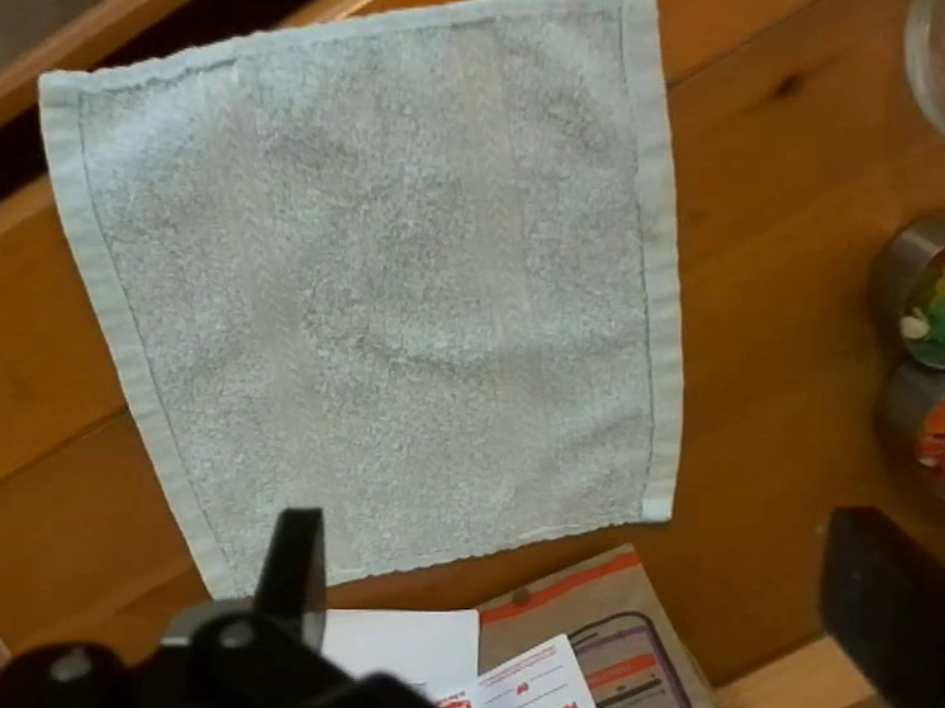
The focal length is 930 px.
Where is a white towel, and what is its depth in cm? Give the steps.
Pixel: (397, 284)
Endpoints: (102, 331), (678, 259)
Span in the image = √((678 - 102)² + (331 - 259)²) = 580 px
Physical span ≈ 23.3 cm
Distance from the camera = focal length × physical span / span in the image = 930 × 23.3 / 580 = 37.4 cm
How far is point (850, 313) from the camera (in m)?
0.406
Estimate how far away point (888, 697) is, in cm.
13.9
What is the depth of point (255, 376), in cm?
38.3
